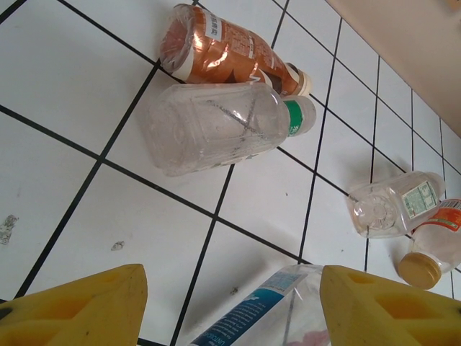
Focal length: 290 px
1. The green label seen at (420, 200) stays where it is. Does the white label seen at (213, 25) need to be moved left or right to reach it?
right
2. To decrease the distance from the white label seen at (213, 25), which vertical direction in the image should the gripper take?
up
3. hey, quick one: if someone slid the white label seen at (213, 25) over to the green label seen at (420, 200), would it be getting closer to the camera or farther from it?
farther
4. Image-space vertical direction needed to move the green label seen at (420, 200) onto the white label seen at (213, 25): up or down?
up
